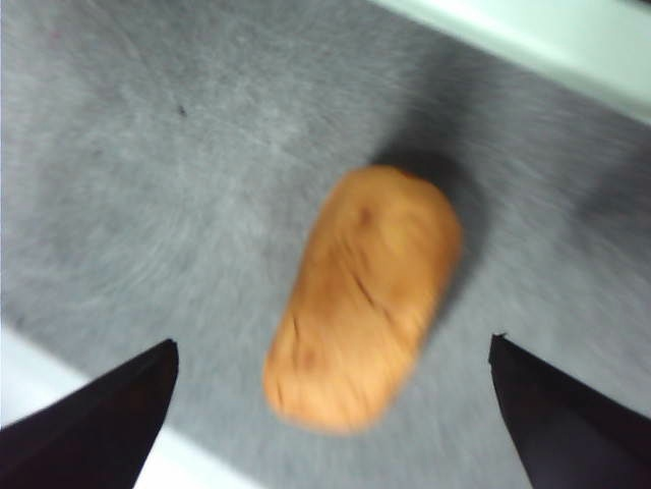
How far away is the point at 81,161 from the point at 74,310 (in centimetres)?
7.2

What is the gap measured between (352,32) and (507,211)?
3.34 inches

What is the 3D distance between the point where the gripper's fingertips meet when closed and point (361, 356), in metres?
0.017

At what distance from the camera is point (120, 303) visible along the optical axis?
215 mm

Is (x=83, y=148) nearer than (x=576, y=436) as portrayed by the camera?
No

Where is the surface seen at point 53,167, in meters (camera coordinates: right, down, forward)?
(-0.127, -0.034, 0.210)

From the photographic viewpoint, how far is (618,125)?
15.0cm

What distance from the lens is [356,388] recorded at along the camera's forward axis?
0.142 metres

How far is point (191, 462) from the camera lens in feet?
0.735

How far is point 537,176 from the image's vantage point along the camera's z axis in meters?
0.160

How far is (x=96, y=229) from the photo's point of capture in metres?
0.211

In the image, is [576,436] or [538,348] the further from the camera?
[538,348]

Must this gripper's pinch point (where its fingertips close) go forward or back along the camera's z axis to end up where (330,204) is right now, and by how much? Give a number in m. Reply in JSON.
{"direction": "forward", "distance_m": 0.026}

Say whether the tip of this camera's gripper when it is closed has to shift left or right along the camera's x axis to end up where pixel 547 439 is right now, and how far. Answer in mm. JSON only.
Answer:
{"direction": "right", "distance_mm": 43}

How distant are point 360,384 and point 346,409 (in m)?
0.011

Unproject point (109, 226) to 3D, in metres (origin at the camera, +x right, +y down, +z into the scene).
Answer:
(-0.101, -0.007, 0.208)

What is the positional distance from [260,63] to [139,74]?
0.176ft

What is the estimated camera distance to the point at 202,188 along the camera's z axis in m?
0.193

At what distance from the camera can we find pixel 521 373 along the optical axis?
0.102 metres

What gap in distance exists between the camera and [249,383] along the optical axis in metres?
0.207

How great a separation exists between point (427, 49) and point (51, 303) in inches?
8.16

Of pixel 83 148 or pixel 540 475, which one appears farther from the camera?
pixel 83 148

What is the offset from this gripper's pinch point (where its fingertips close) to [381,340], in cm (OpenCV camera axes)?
(1.3, -0.1, 1.2)

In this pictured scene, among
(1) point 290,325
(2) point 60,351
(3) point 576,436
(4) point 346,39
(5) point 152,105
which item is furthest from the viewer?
(2) point 60,351

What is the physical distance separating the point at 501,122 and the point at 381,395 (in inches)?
3.94

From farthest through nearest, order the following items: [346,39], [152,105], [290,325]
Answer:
[152,105]
[346,39]
[290,325]

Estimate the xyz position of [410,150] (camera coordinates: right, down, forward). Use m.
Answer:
(0.028, -0.034, 0.169)
